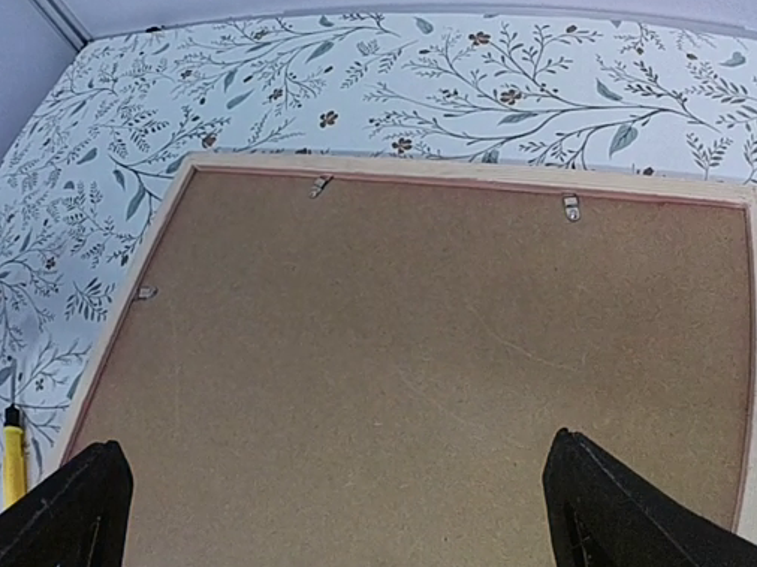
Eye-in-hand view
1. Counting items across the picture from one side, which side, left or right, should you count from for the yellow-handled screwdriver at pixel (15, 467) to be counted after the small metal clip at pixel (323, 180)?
right
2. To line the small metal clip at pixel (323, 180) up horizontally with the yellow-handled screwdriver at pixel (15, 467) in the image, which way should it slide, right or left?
left
